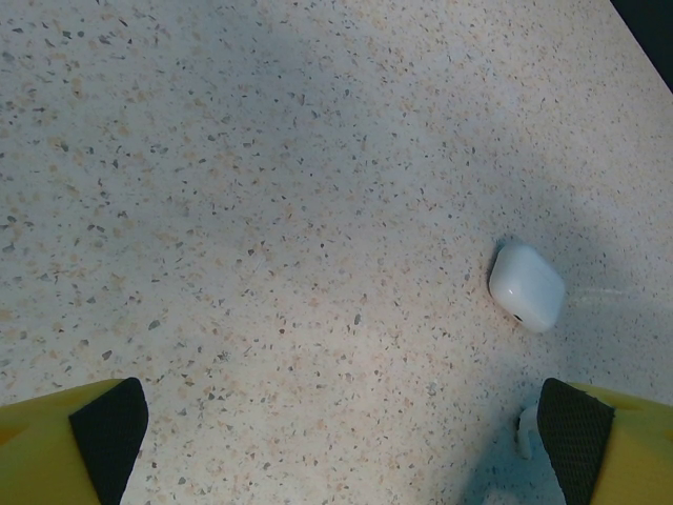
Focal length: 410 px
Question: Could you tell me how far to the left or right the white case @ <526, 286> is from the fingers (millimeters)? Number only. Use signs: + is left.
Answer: -113

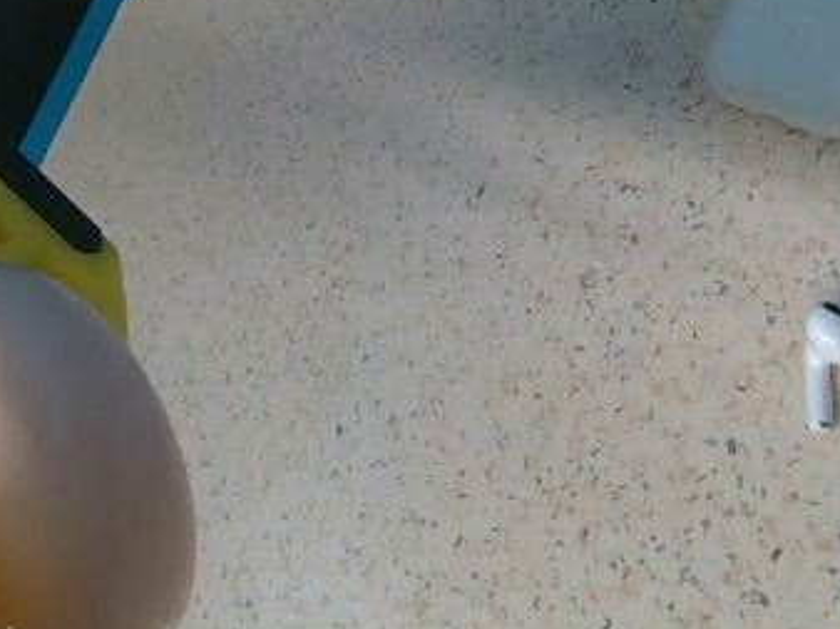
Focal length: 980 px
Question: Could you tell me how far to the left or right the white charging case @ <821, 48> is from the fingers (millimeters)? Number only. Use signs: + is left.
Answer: -117

